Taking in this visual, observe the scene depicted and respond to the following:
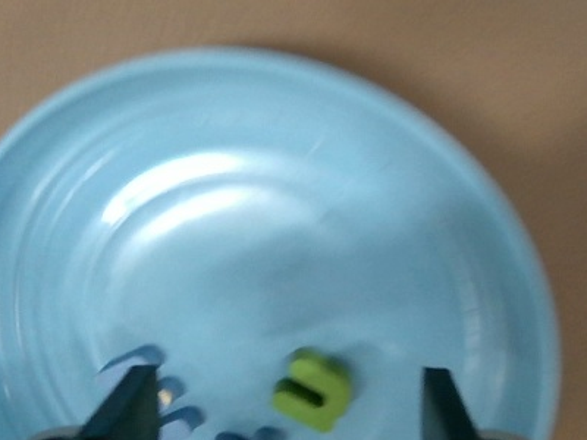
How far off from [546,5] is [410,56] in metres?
0.043

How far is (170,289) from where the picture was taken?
0.665 ft

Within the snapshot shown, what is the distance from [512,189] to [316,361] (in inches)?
3.42

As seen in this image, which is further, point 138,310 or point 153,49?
point 138,310

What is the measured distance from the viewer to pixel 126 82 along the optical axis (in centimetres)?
16.6

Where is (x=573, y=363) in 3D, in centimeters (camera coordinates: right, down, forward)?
(9.7, 5.0, 19.3)

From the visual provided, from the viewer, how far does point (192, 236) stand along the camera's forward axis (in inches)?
7.72

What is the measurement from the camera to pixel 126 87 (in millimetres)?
169

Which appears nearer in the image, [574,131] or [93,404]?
[574,131]

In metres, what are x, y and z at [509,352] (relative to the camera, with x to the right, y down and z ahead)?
(0.067, 0.041, 0.174)

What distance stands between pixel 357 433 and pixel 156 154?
0.395 feet

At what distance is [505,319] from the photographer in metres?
0.173

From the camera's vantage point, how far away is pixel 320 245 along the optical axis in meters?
0.189

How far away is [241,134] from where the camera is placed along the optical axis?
0.181 metres

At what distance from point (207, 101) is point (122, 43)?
3.9cm

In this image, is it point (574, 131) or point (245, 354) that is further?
point (245, 354)

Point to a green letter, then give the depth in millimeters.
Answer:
(314, 389), 199 millimeters

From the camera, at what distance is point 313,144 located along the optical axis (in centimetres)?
17.9
